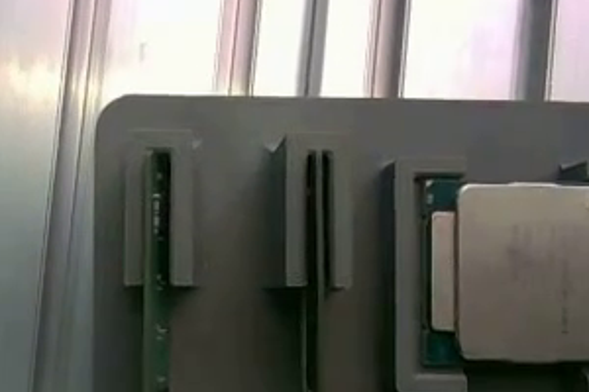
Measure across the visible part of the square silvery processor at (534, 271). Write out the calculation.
Physical span ≈ 4.2 cm
Endpoints: (534, 185), (534, 361)
Apparent span = 361 - 185 = 176 px
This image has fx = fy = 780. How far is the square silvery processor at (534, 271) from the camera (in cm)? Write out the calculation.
Depth = focal length · physical span / apparent span = 780 · 4.2 / 176 = 18.6 cm
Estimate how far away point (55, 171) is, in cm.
20.1
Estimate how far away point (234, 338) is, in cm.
19.5
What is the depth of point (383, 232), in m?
0.194
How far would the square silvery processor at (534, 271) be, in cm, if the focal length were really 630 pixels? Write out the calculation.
Depth = focal length · physical span / apparent span = 630 · 4.2 / 176 = 15.0 cm
